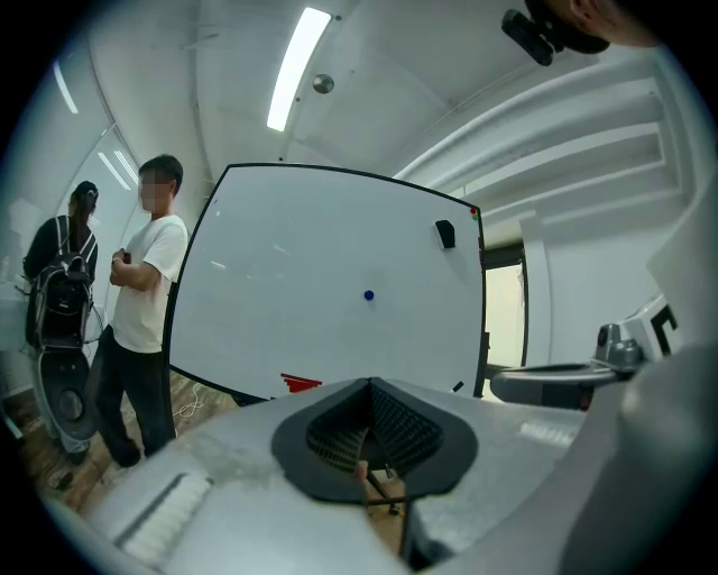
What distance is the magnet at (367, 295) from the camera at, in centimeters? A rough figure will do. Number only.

54

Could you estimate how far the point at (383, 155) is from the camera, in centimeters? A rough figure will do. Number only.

176

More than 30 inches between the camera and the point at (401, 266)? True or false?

false

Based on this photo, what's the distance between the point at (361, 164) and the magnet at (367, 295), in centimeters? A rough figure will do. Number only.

219

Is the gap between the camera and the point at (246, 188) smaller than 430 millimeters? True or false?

false

